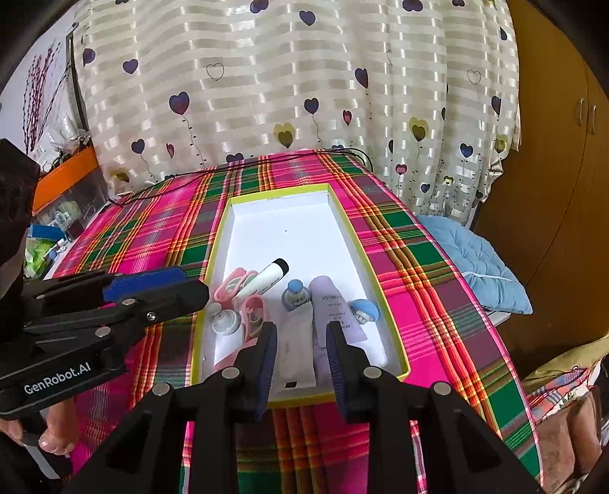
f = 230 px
> what depth is the spot at [206, 236] at
I need it in millimetres.
It's 322 millimetres away.
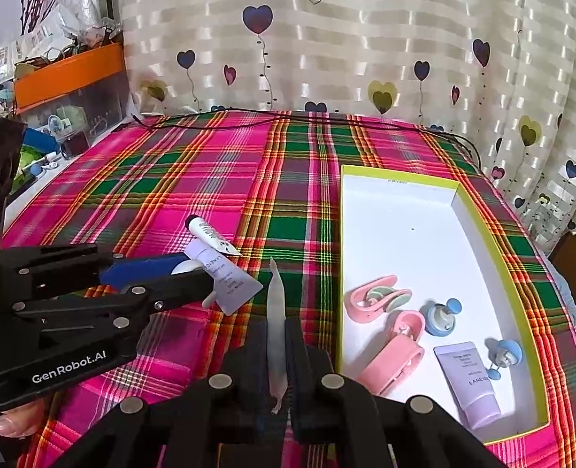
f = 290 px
> what depth is the spot at [170, 31] at
I need it in millimetres.
It's 470 millimetres away.
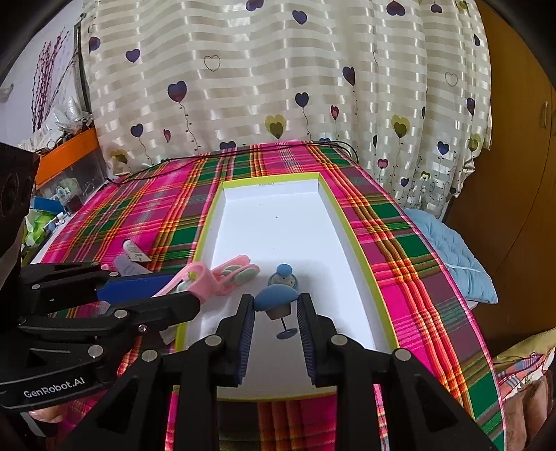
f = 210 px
> what depth is the spot at [333, 312] at
I need it in millimetres.
It's 174 millimetres away.
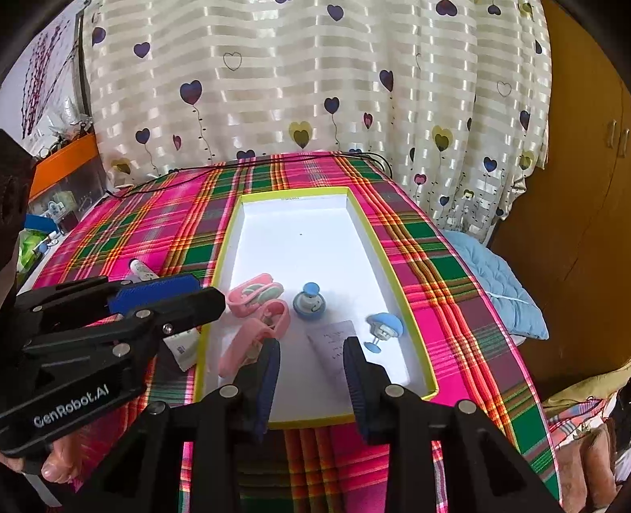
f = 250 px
> what depth is the spot at [452, 433] at
I need it in millimetres.
It's 54 millimetres away.
